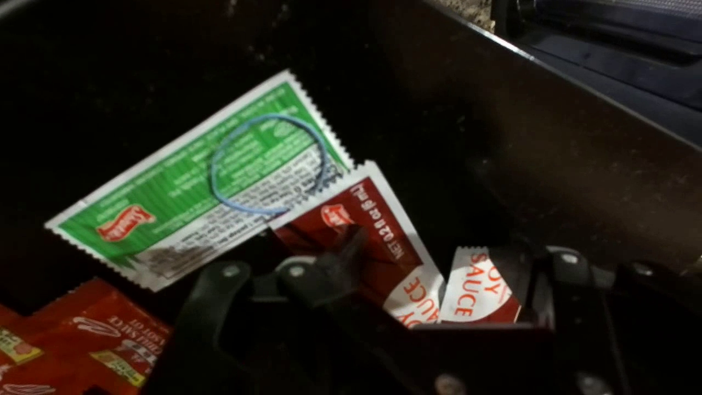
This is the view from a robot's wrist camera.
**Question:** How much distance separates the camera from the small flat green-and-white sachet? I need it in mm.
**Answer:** 135 millimetres

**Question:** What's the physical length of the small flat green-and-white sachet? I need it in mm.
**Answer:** 95 millimetres

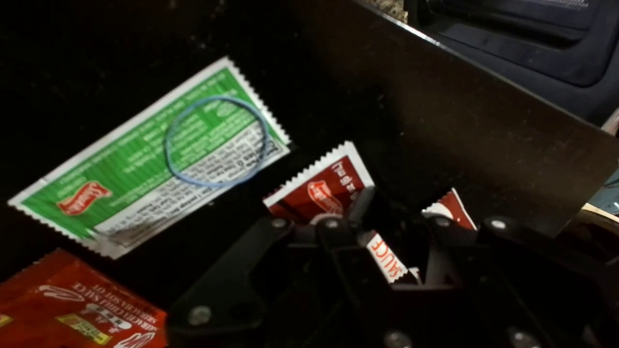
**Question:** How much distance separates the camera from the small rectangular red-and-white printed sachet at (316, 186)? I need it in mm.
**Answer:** 153 millimetres

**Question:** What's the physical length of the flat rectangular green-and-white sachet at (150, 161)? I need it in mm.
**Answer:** 95 millimetres

